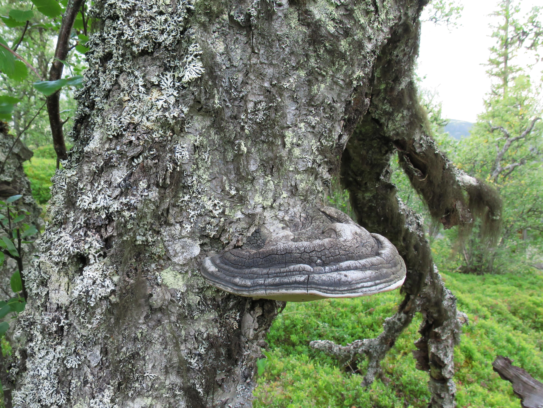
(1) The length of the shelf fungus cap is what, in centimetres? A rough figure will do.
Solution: 17
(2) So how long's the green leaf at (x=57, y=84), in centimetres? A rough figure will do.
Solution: 4
